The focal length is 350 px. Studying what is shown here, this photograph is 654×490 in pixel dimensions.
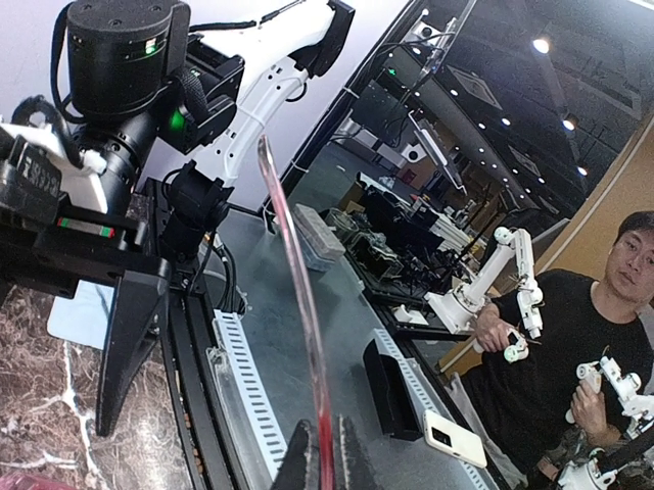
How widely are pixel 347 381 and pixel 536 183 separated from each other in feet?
16.172

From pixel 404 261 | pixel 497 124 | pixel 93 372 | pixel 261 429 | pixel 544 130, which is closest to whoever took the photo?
pixel 93 372

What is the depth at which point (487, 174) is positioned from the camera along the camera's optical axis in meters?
4.371

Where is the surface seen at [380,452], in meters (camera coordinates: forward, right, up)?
(0.434, 0.089, -0.292)

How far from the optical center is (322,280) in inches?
29.73

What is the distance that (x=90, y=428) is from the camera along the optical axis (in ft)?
0.803

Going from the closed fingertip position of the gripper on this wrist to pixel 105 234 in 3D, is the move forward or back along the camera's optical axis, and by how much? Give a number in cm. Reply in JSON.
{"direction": "forward", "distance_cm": 5.3}

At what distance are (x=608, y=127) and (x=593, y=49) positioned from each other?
96.2 centimetres

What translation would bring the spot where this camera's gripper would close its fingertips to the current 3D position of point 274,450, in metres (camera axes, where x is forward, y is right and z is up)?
(0.256, -0.052, -0.177)

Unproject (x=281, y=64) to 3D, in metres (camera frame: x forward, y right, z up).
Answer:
(0.411, -0.047, 0.235)

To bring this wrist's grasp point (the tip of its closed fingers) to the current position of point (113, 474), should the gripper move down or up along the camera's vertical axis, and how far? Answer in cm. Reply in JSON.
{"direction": "down", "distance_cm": 14.6}

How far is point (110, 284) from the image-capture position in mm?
150

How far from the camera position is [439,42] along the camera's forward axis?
1.778 feet

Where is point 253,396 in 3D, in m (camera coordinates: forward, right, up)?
(0.399, -0.079, -0.184)

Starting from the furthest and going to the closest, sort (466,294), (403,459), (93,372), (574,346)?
(466,294) → (574,346) → (403,459) → (93,372)

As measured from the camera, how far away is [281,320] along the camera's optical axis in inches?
22.04

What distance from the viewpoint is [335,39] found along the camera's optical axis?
379mm

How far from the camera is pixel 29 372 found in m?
0.240

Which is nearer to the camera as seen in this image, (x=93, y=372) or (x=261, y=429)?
(x=93, y=372)

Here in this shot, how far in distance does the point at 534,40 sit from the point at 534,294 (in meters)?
3.011

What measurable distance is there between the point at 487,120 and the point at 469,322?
4.324 metres

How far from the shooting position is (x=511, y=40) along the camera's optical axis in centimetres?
272.9

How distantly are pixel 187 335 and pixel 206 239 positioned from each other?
8.24 inches

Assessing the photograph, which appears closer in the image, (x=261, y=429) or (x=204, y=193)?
(x=261, y=429)

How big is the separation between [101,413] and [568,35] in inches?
137.10

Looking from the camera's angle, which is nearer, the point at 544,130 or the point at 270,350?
the point at 270,350

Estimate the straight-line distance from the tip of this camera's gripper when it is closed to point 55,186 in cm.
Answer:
12.5
